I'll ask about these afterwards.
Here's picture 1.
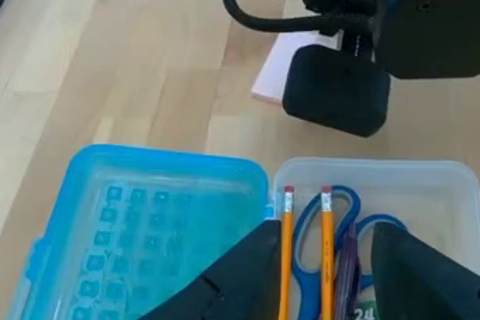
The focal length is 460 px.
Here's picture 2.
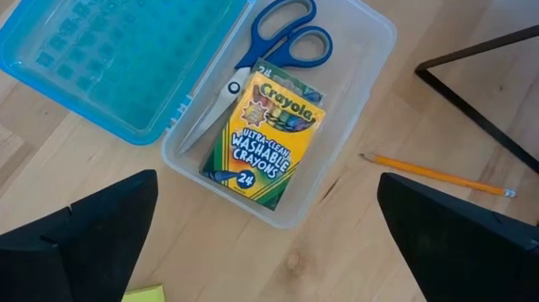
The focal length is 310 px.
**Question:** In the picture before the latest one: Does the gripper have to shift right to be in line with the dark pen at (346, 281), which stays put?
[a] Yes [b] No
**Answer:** a

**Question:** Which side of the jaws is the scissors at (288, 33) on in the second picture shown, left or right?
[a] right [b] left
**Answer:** a

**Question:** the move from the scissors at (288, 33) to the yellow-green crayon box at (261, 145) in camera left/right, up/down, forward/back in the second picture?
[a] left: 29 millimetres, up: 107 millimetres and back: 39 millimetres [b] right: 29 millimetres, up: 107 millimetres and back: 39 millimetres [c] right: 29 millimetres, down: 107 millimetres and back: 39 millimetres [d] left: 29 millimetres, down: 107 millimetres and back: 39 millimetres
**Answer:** d

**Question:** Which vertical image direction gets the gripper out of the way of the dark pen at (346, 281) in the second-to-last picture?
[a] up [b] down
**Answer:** a

